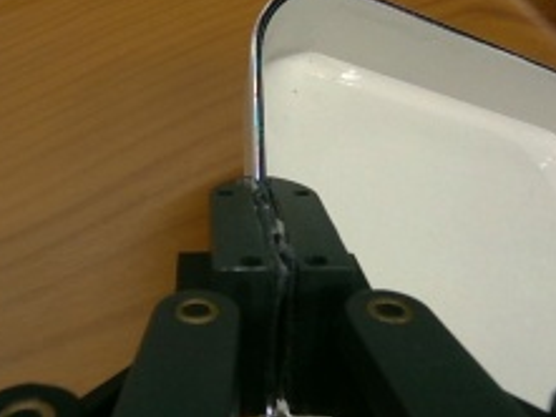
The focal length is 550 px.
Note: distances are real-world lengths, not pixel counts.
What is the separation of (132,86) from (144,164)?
0.094 feet

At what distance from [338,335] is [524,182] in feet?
0.518

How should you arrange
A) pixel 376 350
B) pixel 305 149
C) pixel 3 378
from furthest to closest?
pixel 305 149 → pixel 3 378 → pixel 376 350

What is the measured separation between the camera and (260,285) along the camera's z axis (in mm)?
80

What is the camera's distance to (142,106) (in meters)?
0.169

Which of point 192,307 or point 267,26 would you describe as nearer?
point 192,307

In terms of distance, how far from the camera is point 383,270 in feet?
0.563

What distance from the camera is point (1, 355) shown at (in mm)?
127

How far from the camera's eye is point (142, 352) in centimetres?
6.3

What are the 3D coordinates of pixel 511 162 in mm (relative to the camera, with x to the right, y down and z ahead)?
(85, -17, 209)

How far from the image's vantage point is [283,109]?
0.574 ft

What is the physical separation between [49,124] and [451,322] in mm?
136

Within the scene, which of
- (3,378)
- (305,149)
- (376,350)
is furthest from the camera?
(305,149)

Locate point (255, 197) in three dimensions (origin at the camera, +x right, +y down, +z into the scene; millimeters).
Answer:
(-5, -2, 106)

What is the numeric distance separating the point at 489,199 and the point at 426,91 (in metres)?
0.044

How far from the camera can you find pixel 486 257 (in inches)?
7.43

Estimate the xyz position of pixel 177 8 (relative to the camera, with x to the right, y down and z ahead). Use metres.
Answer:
(-0.036, -0.072, 0.191)

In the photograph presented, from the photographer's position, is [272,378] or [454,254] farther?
[454,254]

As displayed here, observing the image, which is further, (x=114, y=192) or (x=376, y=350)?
(x=114, y=192)

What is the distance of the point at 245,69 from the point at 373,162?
55 millimetres

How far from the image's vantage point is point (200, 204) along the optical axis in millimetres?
163

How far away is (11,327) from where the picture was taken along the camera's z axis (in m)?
0.130

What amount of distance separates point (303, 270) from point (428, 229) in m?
0.113
